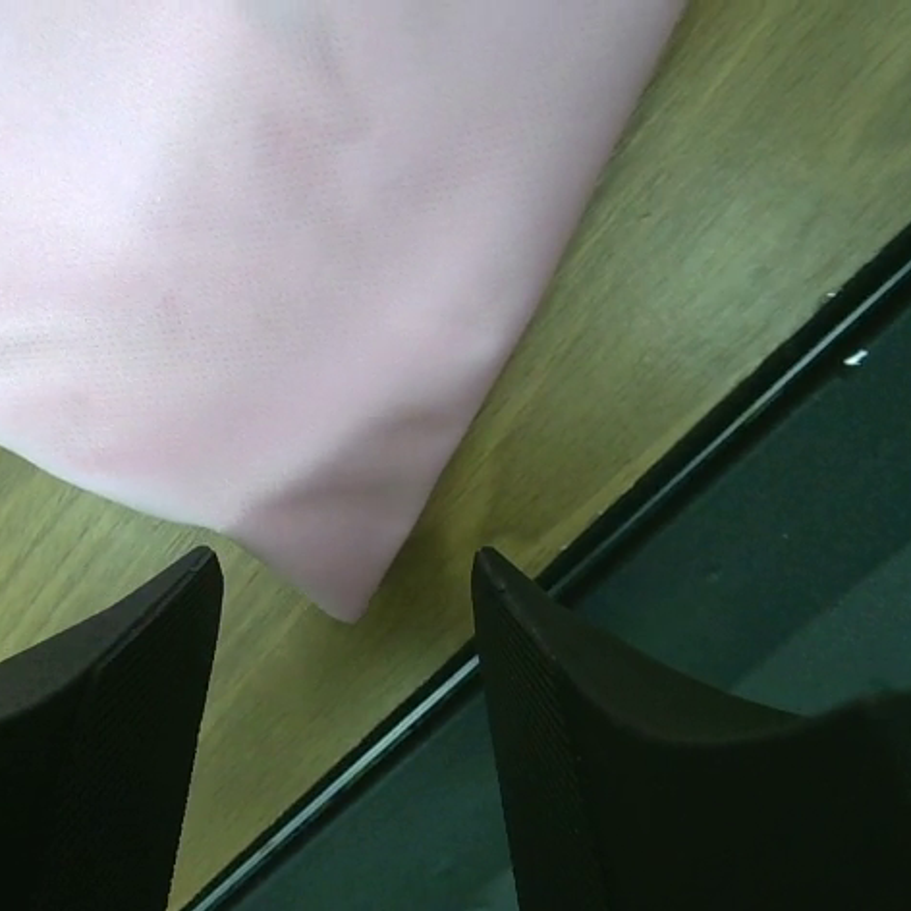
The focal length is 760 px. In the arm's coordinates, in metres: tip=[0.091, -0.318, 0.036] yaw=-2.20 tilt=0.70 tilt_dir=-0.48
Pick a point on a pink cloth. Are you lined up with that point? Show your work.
Pink cloth: pixel (217, 255)
Going straight down, the gripper lands at: (360, 533)
Gap right in the image ≈ -0.030 m
Gap up in the image ≈ 0.062 m
Image right, in the arm's axes = (cos(yaw), sin(yaw)) = (cos(-2.20), sin(-2.20)) = (-0.589, -0.808)
Image up, in the arm's axes = (-sin(yaw), cos(yaw)) = (0.808, -0.589)
Move = gap right × image right + gap up × image up = -0.030 × (-0.589, -0.808) + 0.062 × (0.808, -0.589) = (0.068, -0.012) m
Goal = tip + move = (0.091, -0.318) + (0.068, -0.012) = (0.159, -0.330) m
Length of the move = √(0.068² + (-0.012)²) = 0.069 m
Lined up (within 0.02 m)? 0.069 ≥ 0.02, so no
